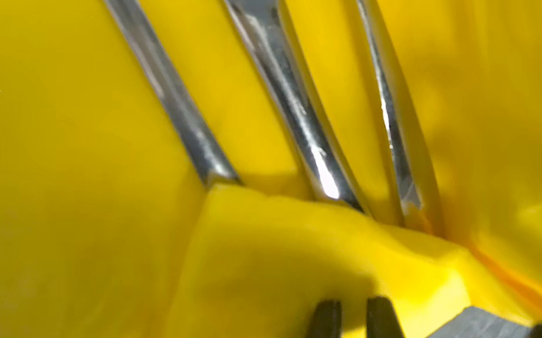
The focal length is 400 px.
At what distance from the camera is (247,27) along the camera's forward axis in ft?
0.26

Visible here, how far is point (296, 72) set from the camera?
3.33 inches

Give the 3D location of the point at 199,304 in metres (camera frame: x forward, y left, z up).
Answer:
(0.090, 0.013, -0.025)

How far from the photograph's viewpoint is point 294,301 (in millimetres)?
93

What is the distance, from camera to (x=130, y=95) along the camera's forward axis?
77mm

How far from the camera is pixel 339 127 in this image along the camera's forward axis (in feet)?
0.30

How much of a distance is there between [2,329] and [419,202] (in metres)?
0.09

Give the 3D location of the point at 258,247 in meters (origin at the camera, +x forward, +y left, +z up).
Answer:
(0.088, 0.002, -0.014)

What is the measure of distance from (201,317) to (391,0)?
0.252 ft

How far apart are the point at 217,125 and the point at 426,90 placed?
0.175 ft

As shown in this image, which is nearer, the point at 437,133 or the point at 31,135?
the point at 31,135

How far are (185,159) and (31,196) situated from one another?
2.4 cm

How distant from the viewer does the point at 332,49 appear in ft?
0.28

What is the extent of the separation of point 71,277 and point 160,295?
1.6cm

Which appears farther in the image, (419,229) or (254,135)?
(419,229)

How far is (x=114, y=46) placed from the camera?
0.241 ft

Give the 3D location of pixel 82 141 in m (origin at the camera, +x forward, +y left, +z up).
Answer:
(0.076, 0.032, 0.005)

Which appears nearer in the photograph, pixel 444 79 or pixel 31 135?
pixel 31 135

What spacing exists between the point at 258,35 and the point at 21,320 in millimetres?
62

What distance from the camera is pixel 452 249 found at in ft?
0.33

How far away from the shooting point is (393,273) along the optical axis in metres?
0.10
